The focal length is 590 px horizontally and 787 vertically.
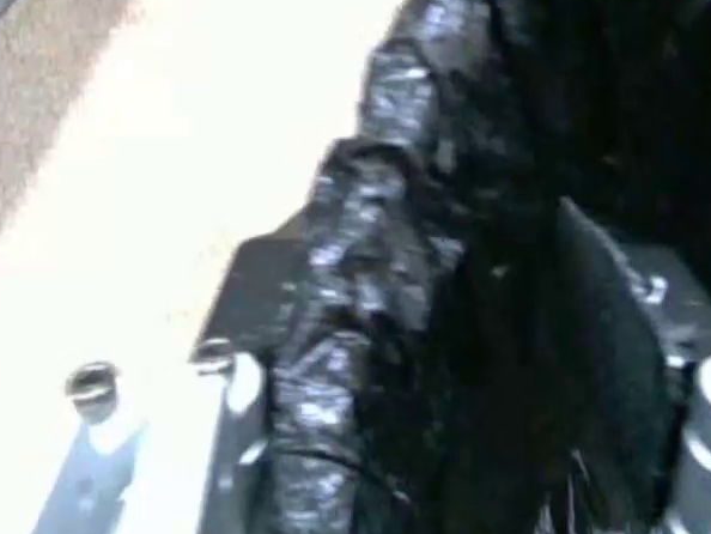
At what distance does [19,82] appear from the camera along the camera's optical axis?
0.435 m

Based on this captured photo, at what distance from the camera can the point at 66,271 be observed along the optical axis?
38.1 cm

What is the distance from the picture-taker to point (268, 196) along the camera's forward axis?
381 mm

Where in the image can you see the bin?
(451,314)

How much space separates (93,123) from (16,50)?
8.8 cm

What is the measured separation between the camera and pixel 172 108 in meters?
0.413

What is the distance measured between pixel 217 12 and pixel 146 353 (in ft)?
0.653

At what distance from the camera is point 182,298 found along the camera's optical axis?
36.4 cm

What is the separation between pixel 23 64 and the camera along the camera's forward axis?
441mm

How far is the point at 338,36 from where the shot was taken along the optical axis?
421 millimetres

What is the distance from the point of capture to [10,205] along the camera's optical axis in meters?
0.400

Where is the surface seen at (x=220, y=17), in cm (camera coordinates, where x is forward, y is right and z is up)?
(43.6, -9.9, 13.9)

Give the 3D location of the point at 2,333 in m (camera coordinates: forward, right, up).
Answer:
(0.370, -0.213, -0.030)
